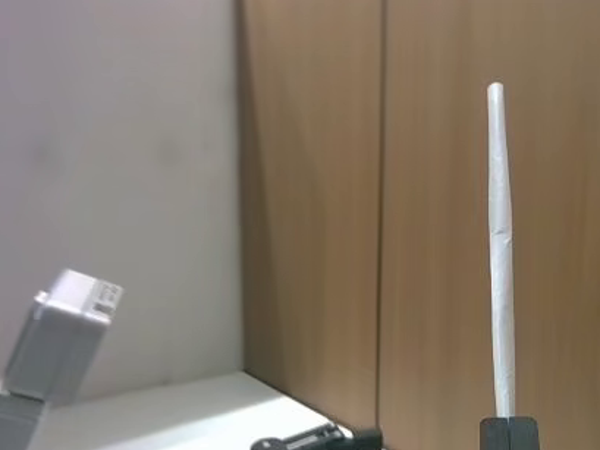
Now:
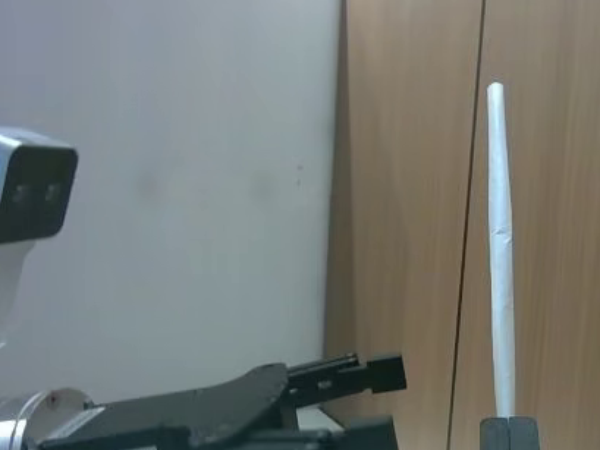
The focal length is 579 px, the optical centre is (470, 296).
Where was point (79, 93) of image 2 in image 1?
out of view
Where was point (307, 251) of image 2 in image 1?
[218, 213]
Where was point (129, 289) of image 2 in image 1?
[31, 261]
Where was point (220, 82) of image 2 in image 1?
[110, 40]
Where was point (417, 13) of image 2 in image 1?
out of view
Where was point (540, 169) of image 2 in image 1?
[448, 123]
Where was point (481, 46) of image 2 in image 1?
[385, 4]
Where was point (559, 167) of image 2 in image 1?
[466, 121]
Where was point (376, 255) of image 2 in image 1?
[291, 214]
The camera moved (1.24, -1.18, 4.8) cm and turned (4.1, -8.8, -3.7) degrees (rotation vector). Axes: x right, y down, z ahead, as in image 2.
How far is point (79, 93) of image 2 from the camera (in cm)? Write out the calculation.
In image 1: out of view, so can't triangulate
Estimated depth ≈ 67.4 cm
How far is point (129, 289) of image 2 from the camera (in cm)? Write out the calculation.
In image 1: (31, 261)
Lens distortion: too large to triangulate
Estimated depth ≈ 75.0 cm
